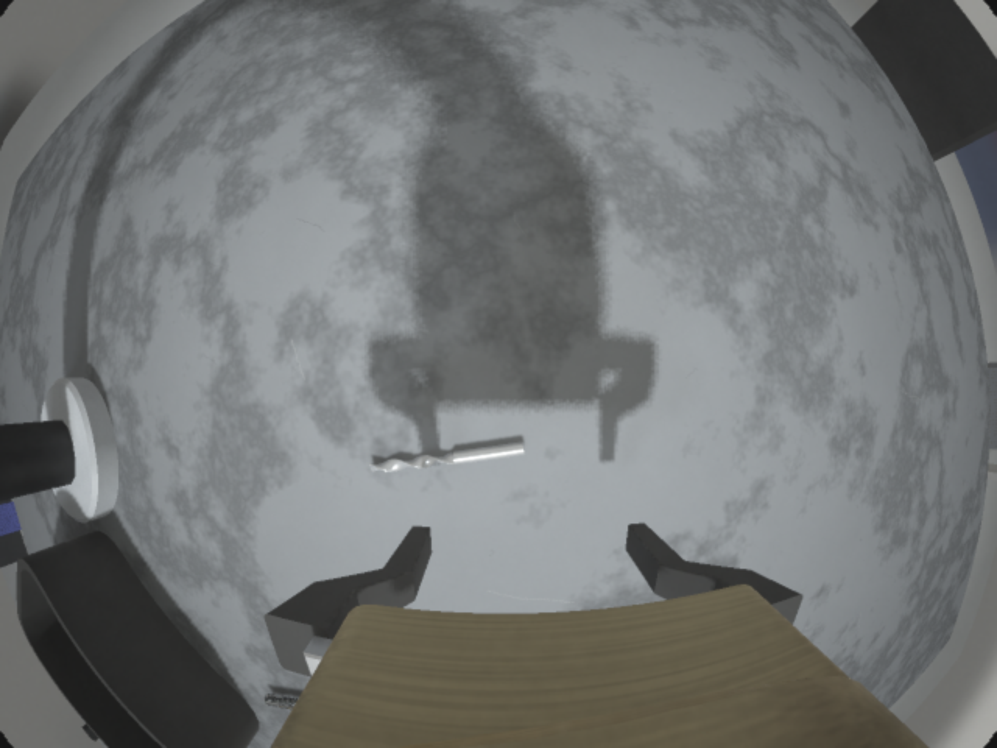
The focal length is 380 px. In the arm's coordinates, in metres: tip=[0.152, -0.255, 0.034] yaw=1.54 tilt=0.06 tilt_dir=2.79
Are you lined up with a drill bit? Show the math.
Drill bit: pixel (454, 457)
Spot straight below the gripper: (522, 507)
Error right in the image ~ -0.025 m
Error up in the image ~ 0.021 m
Image right, in the arm's axes = (cos(yaw), sin(yaw)) = (cos(1.54), sin(1.54)) = (0.031, 1.000)
Image up, in the arm's axes = (-sin(yaw), cos(yaw)) = (-1.000, 0.031)
Move = error right * image right + error up * image up = -0.025 * (0.031, 1.000) + 0.021 * (-1.000, 0.031) = (-0.022, -0.024) m
Goal = tip + move = (0.152, -0.255) + (-0.022, -0.024) = (0.130, -0.279) m
Distance to move = sqrt((-0.022)**2 + (-0.024)**2) = 0.033 m
Lined up (within 0.02 m)? 0.033 >= 0.02, so no
